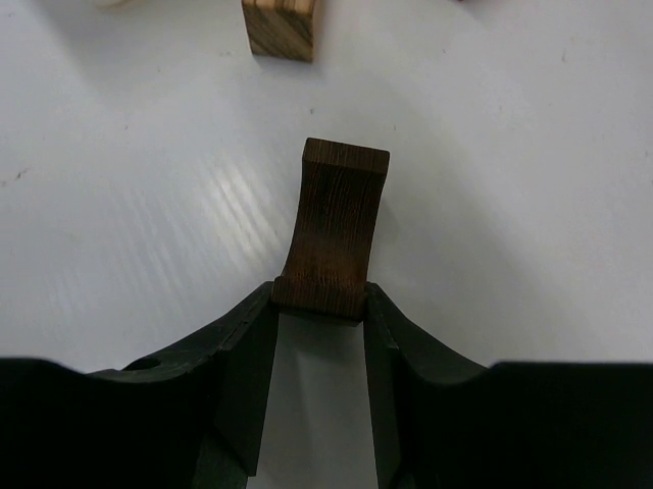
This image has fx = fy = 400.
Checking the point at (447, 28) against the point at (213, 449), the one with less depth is the point at (213, 449).
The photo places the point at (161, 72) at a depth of 7.1 inches.
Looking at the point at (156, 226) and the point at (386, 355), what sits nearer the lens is the point at (386, 355).
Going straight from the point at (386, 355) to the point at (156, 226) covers 4.6 inches.
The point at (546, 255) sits 6.5 inches from the camera.
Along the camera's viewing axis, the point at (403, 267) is 6.3 inches out.
